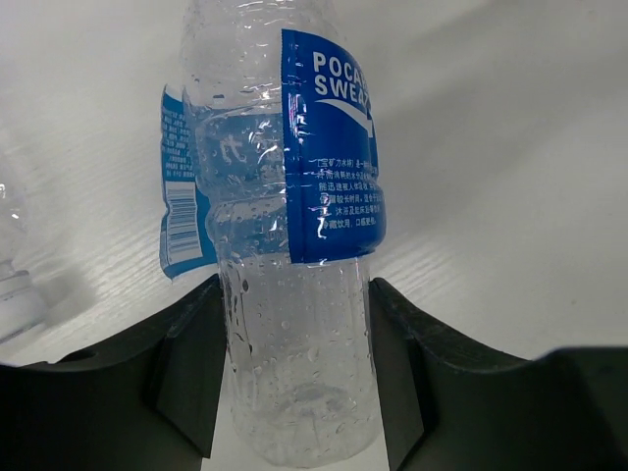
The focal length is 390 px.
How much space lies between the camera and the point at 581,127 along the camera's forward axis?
263 millimetres

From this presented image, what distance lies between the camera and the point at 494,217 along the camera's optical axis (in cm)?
24.6

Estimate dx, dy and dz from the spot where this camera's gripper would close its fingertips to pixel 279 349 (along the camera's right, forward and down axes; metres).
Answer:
(-0.008, -0.011, 0.023)

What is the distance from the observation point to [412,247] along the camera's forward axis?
234mm

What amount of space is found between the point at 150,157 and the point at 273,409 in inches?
5.73

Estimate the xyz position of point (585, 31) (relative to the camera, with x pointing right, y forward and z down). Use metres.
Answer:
(0.189, 0.268, -0.147)

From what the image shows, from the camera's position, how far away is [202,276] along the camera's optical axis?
209 mm

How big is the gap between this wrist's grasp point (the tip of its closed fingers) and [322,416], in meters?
0.054

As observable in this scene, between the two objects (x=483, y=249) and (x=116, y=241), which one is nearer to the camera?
(x=116, y=241)

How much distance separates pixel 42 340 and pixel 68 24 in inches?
6.57

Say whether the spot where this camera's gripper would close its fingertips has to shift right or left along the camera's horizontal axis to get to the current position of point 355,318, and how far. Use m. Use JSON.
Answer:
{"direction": "right", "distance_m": 0.021}

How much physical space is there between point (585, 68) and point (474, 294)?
0.593ft

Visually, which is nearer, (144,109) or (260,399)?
(260,399)

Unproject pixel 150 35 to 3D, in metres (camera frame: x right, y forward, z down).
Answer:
(-0.092, 0.210, -0.114)

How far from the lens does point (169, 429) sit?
3.30 inches

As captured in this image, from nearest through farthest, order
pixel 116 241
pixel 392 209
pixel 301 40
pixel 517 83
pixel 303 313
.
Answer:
pixel 301 40
pixel 303 313
pixel 116 241
pixel 392 209
pixel 517 83

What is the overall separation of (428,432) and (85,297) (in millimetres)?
189

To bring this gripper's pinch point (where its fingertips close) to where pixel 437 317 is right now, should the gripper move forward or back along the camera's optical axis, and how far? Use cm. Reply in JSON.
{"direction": "forward", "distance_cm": 8.6}

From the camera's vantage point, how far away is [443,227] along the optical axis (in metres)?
0.239

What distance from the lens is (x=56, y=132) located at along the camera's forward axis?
19.9 centimetres

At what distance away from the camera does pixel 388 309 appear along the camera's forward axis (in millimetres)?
109

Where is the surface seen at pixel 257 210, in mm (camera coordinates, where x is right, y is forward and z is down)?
(-18, 116, -9)

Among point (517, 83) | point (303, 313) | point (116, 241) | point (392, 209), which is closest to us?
point (303, 313)

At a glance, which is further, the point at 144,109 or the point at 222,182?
the point at 144,109

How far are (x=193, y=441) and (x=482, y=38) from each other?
10.98 inches

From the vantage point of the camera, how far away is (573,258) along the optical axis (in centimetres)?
25.7

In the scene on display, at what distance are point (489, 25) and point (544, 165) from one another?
0.101 metres
